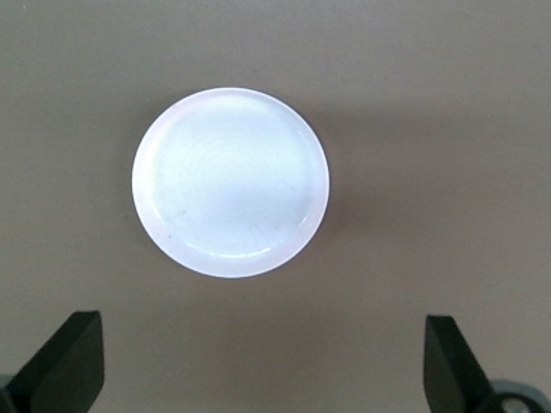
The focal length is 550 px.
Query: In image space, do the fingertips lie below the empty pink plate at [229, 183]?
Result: Yes.
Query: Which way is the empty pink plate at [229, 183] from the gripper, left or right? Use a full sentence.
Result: Measured against the claw, the empty pink plate at [229, 183] lies left.
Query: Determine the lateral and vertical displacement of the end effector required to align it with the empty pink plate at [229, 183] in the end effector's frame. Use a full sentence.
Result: In the end effector's frame, pointing the fingers straight at the empty pink plate at [229, 183] calls for a shift of 5.8 cm to the left and 3.6 cm down.
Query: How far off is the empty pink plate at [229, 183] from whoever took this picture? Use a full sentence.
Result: The empty pink plate at [229, 183] appears at a camera distance of 53.0 cm.
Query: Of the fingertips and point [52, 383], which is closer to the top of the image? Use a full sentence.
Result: The fingertips are nearer the top of the image than point [52, 383].
